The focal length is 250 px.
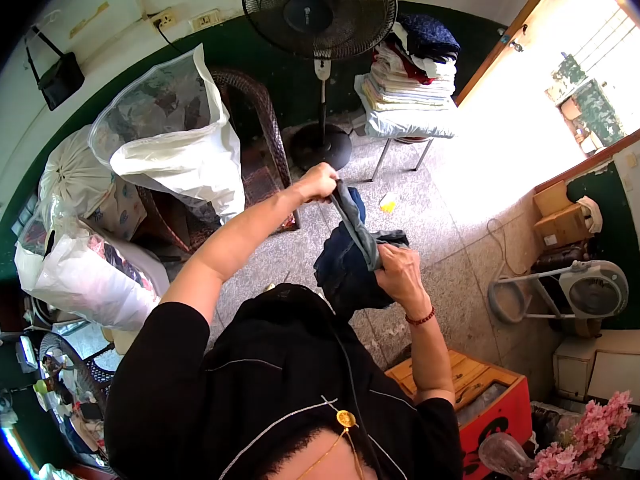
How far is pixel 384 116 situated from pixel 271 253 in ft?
3.027

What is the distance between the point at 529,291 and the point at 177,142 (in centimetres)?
212.7

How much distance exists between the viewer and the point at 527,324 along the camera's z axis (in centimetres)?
122.5

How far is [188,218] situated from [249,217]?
80.6 cm

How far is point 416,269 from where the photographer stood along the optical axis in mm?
363

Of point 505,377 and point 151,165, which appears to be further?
point 505,377

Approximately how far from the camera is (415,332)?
0.355 meters

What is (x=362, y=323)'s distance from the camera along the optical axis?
133.3 centimetres

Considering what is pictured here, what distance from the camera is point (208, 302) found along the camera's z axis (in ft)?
0.924

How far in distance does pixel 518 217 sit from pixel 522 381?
1.543 m

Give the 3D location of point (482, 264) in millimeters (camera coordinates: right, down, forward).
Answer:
(1109, 164, 1422)

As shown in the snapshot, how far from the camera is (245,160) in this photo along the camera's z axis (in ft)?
3.533

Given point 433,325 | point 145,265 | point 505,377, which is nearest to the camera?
point 433,325

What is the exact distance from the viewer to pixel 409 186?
4.916 ft

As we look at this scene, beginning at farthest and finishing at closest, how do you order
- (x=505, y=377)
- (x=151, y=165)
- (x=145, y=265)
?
(x=145, y=265) > (x=505, y=377) > (x=151, y=165)

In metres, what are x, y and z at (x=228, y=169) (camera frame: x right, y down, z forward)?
(-0.329, -0.250, 0.814)

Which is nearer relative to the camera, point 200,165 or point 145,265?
point 200,165

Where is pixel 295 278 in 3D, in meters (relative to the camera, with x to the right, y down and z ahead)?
(-0.140, 0.218, 1.376)

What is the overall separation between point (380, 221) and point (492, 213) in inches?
36.93

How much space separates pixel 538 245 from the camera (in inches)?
56.90

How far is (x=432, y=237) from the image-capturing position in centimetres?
143.9

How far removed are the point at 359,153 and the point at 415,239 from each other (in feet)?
2.195

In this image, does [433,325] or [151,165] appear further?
[151,165]
